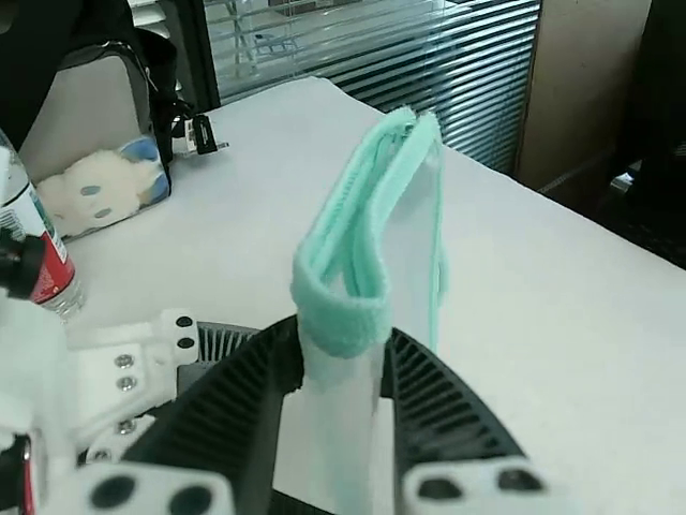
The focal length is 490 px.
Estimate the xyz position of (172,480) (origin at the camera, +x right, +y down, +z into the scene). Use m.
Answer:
(-0.026, 0.037, 0.078)

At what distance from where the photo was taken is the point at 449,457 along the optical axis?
0.085 metres

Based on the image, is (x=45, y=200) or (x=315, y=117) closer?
(x=45, y=200)

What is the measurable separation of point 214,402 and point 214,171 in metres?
0.487

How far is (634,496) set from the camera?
11.81 inches

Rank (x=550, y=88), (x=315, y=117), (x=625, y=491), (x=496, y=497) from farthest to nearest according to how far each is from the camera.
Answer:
(x=550, y=88)
(x=315, y=117)
(x=625, y=491)
(x=496, y=497)

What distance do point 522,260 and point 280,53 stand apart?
0.490m

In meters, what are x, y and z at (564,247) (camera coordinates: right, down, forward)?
(0.215, -0.003, 0.462)

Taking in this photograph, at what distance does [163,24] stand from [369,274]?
0.606 m

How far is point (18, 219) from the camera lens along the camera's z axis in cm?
33.4

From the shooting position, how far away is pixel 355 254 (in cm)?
12.3

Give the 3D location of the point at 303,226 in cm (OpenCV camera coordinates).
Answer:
(-3.3, -2.4, 48.7)

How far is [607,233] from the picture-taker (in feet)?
1.563

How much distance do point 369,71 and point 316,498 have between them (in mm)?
729

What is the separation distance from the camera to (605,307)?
1.341 ft

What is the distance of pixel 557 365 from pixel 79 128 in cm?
43.3

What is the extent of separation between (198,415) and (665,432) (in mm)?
353

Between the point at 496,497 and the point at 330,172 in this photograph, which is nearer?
the point at 496,497

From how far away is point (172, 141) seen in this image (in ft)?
1.665

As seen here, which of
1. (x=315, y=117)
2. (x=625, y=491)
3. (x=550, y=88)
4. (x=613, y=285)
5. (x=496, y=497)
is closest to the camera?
(x=496, y=497)

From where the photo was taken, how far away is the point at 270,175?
552mm

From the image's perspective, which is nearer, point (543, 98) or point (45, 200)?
point (45, 200)

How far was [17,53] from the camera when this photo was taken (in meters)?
0.342
